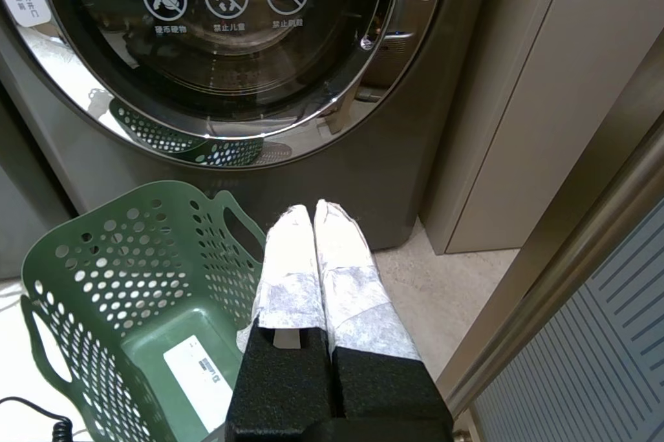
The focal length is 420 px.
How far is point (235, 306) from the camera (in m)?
0.713
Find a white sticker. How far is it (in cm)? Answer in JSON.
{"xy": [200, 378], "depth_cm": 73.4}
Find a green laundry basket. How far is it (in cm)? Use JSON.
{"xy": [142, 273], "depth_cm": 72.2}
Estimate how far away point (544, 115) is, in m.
0.611
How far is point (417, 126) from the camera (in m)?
0.639
